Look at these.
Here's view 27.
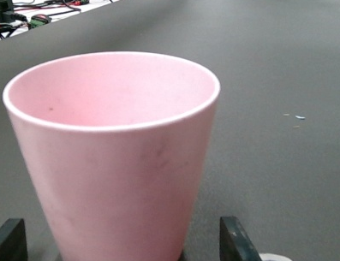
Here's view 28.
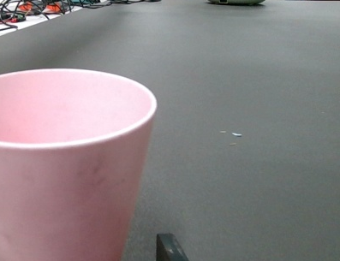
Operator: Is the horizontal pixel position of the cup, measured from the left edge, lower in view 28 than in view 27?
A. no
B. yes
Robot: B
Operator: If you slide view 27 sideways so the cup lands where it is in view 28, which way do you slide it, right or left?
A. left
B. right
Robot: A
